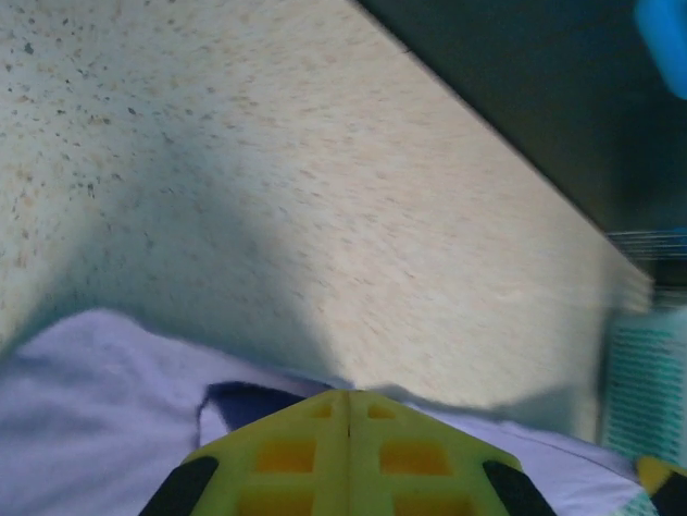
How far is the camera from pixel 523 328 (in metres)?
0.448

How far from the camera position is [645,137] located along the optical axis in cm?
37.0

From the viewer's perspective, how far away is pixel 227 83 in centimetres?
23.6

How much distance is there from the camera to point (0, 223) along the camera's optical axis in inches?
6.84

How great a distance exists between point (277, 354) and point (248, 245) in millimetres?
69

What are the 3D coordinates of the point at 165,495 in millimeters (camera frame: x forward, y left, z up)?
(55, 24, -31)

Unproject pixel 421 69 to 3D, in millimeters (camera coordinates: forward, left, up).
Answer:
(340, -63, 152)

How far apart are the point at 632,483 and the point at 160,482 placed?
51.5 cm

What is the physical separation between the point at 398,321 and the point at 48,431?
224mm

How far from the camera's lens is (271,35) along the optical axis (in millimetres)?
253

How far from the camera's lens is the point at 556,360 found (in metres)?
0.497

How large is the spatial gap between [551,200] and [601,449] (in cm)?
28.2

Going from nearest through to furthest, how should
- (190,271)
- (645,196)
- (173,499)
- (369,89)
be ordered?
(173,499) → (190,271) → (369,89) → (645,196)

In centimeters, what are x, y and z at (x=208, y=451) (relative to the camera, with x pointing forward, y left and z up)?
(6.6, 2.1, -3.0)

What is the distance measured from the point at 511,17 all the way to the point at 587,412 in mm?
503

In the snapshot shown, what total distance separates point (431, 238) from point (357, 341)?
109mm

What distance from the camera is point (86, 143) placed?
19.3 centimetres

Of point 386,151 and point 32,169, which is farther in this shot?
point 386,151

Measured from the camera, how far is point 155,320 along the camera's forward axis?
8.39 inches

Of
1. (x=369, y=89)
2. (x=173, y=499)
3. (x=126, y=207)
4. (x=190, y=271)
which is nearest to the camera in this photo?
(x=173, y=499)

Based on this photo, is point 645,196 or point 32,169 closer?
point 32,169

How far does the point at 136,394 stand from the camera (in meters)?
0.207

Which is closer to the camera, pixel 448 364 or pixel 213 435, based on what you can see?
pixel 213 435
